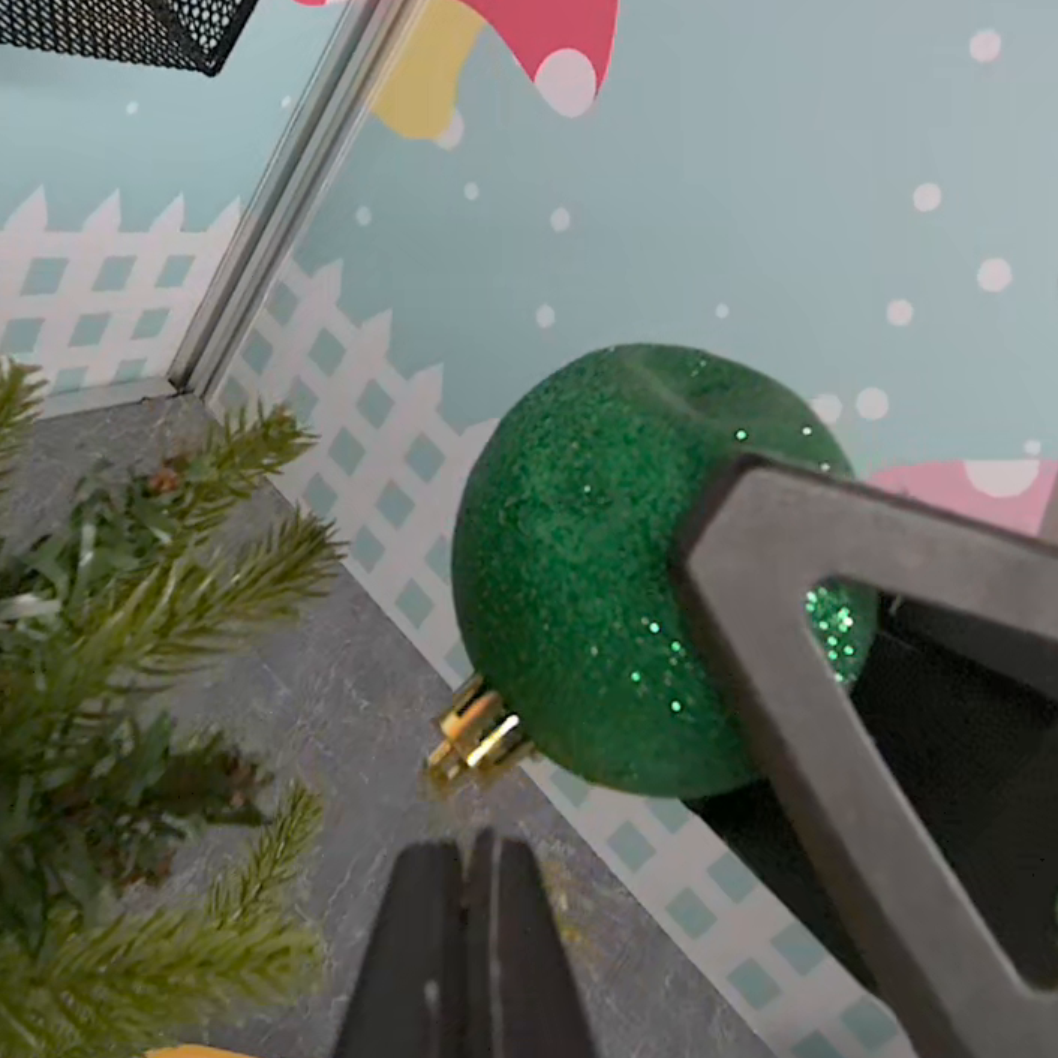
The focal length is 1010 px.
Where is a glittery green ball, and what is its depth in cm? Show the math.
Location: (589, 570)
Edge pixels: (567, 767), (698, 351)
Size in the image = sqrt((698 - 567)^2 + (767 - 351)^2) = 436 px
Physical size ≈ 5.5 cm
Distance from the camera = focal length * physical size / size in the image = 1010 * 5.5 / 436 = 12.7 cm
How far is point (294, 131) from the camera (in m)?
0.79
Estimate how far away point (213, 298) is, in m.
0.86
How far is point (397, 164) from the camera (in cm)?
77.3
